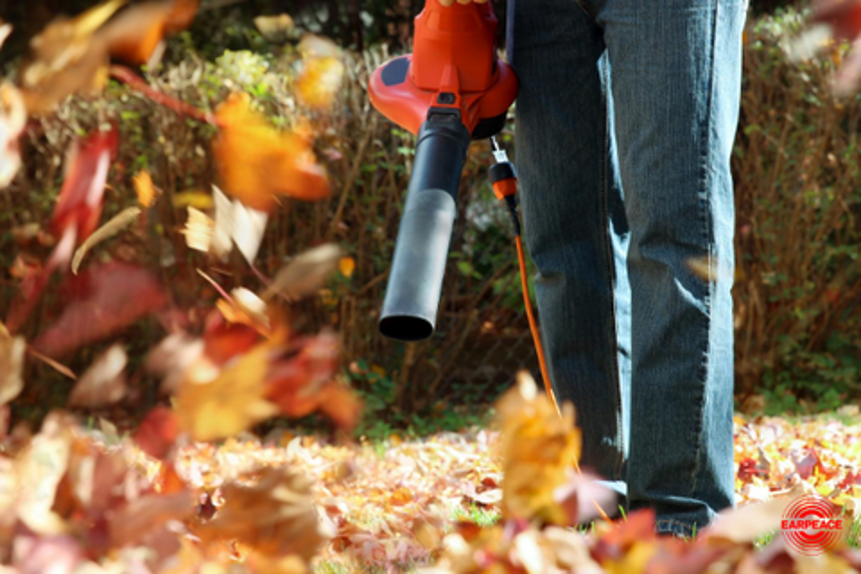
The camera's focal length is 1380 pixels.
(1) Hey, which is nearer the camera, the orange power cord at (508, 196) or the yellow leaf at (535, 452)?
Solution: The yellow leaf
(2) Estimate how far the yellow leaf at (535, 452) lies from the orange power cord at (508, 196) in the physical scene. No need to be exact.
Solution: Roughly 1.0 meters
